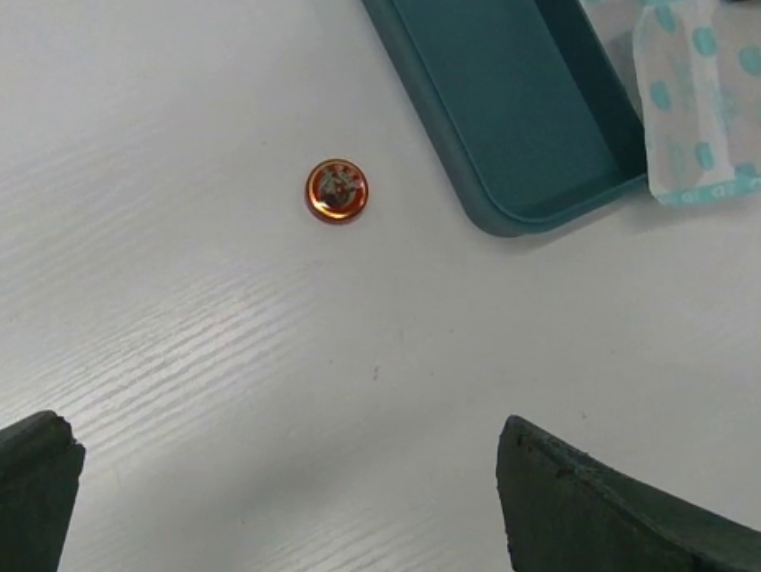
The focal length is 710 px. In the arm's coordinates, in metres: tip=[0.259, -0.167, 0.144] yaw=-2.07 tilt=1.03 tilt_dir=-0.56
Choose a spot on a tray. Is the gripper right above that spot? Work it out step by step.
Tray: at (534, 128)
Spot straight below the gripper: (263, 434)
Gap right in the picture ~ 0.117 m
Gap up in the picture ~ 0.133 m
Picture right, in the arm's axes = (cos(yaw), sin(yaw)) = (cos(-2.07), sin(-2.07)) = (-0.479, -0.878)
Picture up, in the arm's axes = (-sin(yaw), cos(yaw)) = (0.878, -0.479)
Move = gap right * picture right + gap up * picture up = 0.117 * (-0.479, -0.878) + 0.133 * (0.878, -0.479) = (0.061, -0.166) m
Target = tip + move = (0.259, -0.167) + (0.061, -0.166) = (0.320, -0.333) m
Distance to move = sqrt(0.061**2 + (-0.166)**2) = 0.177 m
Lined up (within 0.02 m)? 0.177 >= 0.02, so no
